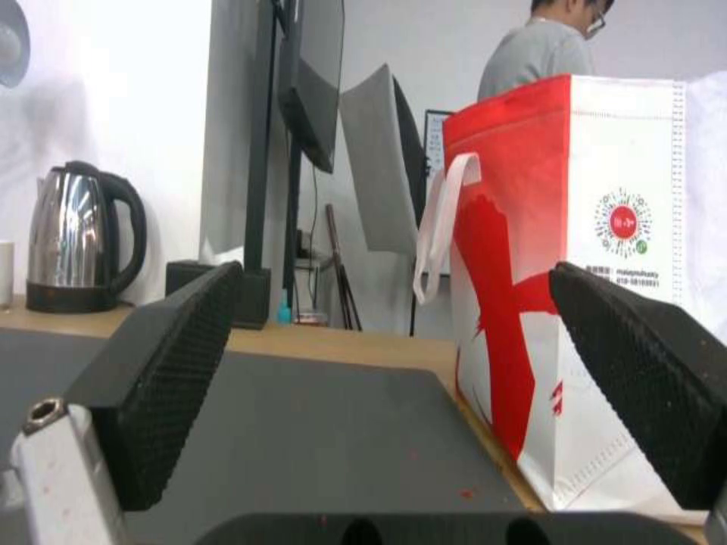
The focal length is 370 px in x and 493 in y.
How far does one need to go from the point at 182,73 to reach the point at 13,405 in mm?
674

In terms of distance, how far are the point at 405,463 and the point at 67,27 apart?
105.0 centimetres

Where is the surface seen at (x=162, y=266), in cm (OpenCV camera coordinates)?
(-50.6, -1.7, 89.8)

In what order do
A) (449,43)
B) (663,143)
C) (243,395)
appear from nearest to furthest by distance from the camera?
1. (663,143)
2. (243,395)
3. (449,43)

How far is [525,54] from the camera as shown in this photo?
107.7cm

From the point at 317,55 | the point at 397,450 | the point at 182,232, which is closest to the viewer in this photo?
the point at 397,450

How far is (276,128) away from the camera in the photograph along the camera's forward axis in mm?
1317

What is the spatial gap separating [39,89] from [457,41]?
283.4cm

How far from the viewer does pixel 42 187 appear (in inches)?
29.42

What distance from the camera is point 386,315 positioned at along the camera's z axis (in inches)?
127.10

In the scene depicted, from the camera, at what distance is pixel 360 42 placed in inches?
119.23

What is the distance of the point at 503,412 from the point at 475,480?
58 mm

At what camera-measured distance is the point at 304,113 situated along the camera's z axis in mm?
929

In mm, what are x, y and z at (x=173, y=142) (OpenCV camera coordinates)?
(-467, -241, 872)

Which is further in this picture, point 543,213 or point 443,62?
point 443,62

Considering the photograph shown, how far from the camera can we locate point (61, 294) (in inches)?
29.00

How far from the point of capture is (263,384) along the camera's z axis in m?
0.52

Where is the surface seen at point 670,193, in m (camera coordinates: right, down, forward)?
(0.256, -0.053, 0.305)

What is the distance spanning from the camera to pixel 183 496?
0.917 feet

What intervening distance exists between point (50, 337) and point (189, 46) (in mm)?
560

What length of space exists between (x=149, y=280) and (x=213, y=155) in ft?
0.93

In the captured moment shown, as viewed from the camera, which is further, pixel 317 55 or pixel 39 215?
pixel 317 55

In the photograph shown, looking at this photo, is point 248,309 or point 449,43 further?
point 449,43
